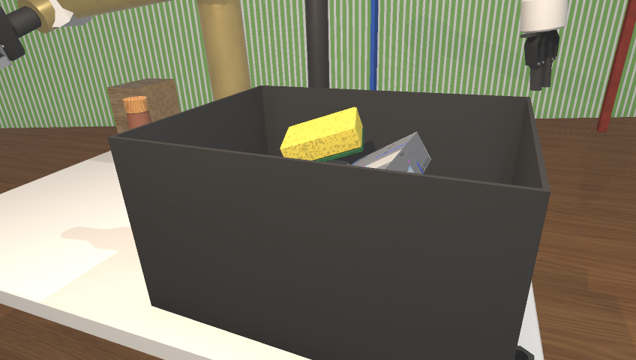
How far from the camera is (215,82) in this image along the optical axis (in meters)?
0.737

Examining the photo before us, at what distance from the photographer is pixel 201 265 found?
42.3 cm

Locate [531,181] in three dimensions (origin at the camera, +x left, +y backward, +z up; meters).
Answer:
(-0.175, -0.324, -0.001)

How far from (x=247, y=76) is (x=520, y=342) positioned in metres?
0.608

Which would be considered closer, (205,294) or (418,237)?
(418,237)

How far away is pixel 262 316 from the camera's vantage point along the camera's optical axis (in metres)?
0.414

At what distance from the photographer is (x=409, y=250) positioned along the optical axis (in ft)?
1.018

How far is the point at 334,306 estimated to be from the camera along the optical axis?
1.202 feet

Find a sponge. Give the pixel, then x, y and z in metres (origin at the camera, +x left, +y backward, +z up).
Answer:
[325, 137], at (-0.010, -0.495, 0.053)

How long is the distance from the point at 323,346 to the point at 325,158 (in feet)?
0.747

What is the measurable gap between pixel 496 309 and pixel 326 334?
16.2 centimetres

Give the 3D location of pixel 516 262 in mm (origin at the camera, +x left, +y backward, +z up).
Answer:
(-140, -279, -59)

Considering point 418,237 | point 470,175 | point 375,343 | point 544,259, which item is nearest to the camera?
point 418,237

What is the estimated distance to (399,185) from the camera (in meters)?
0.293

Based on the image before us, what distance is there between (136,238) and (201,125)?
168 mm

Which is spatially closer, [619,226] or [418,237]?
[418,237]

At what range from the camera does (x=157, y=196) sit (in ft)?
1.344

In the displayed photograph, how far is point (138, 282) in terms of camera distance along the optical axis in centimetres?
53.8
